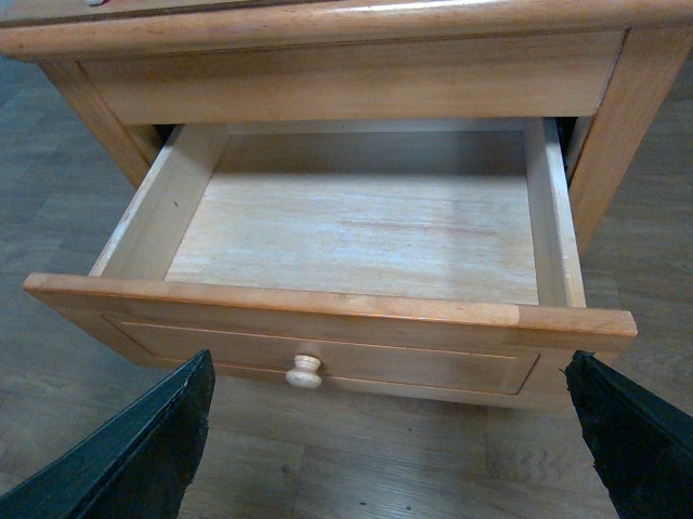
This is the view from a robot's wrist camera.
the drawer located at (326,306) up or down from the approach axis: down
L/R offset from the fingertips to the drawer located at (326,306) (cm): left: 2.0
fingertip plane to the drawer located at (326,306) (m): 0.122
